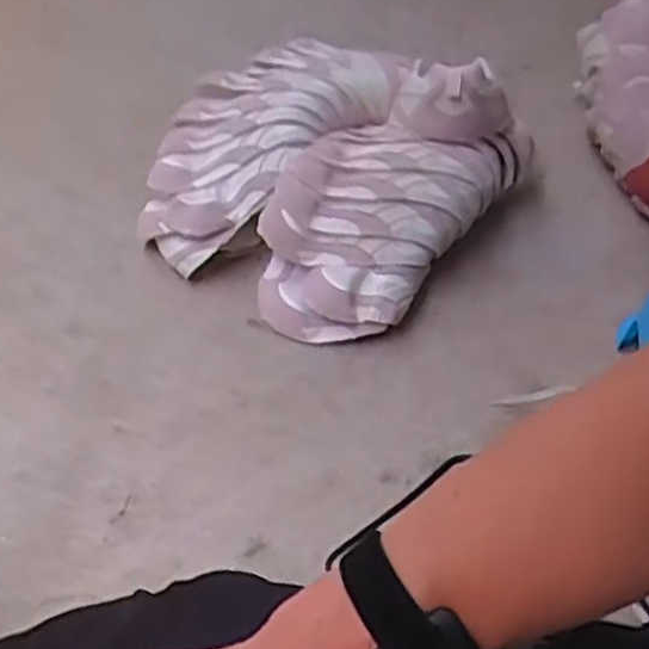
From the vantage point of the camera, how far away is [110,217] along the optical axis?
3.499ft

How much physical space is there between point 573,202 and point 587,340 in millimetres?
219

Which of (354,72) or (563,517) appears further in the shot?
(354,72)

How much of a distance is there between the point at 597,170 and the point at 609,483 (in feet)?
3.08

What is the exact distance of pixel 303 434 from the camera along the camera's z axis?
0.87 meters

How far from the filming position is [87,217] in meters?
1.07

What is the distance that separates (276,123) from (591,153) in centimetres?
44.2

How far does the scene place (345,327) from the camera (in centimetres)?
94.3

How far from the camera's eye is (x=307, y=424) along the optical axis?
88.1 cm

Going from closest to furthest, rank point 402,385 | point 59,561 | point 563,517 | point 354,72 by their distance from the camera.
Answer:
point 563,517, point 59,561, point 402,385, point 354,72

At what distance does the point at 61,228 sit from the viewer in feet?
3.50

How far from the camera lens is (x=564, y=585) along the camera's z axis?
297mm

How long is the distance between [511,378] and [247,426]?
29.6 cm

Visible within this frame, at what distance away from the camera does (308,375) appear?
0.92 m

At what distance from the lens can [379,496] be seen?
2.743 ft

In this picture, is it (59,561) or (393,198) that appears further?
(393,198)

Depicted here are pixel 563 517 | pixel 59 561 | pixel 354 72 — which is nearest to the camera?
pixel 563 517

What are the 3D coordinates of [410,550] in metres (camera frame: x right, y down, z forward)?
(0.032, 0.084, 0.315)

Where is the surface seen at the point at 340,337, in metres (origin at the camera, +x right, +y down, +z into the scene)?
(0.018, 0.014, 0.947)

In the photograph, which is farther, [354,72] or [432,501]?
[354,72]

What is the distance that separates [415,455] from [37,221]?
0.56 metres

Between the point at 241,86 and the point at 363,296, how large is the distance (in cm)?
32.4

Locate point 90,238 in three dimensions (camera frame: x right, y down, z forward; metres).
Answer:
(-0.292, -0.108, 1.053)
